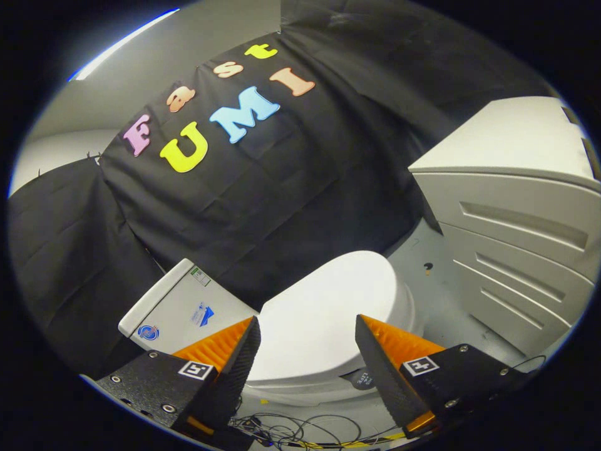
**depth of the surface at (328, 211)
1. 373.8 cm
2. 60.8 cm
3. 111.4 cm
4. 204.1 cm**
3

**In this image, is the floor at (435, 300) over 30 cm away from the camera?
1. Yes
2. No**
1

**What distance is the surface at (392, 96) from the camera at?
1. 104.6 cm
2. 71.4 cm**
2

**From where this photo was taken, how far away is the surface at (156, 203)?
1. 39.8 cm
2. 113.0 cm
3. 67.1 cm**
2

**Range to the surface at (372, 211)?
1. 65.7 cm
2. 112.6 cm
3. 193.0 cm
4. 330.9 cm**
2

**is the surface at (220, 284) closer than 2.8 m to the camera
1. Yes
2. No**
1

